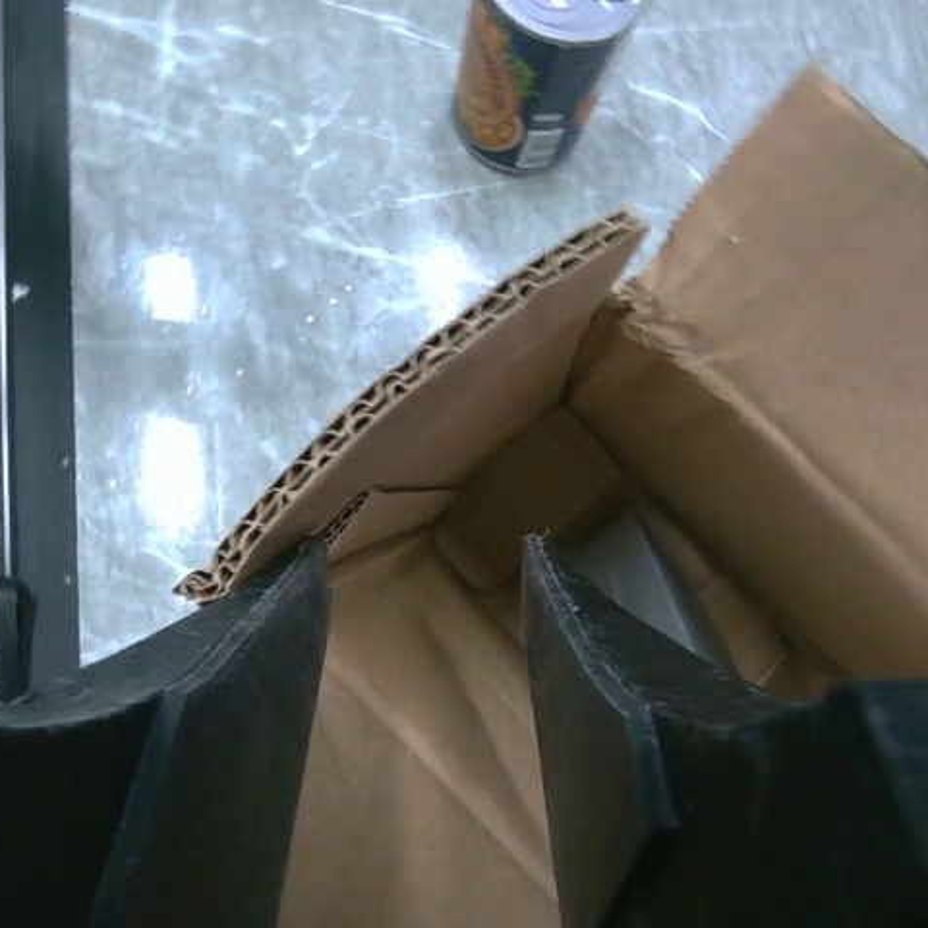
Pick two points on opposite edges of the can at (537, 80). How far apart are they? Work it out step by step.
Physical size ≈ 6.8 cm
Edge pixels: (460, 67), (601, 91)
Apparent size = √((601 - 460)² + (91 - 67)²) = 143 px
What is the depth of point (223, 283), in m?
0.389
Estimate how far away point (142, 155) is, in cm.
39.5
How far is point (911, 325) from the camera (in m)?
0.130
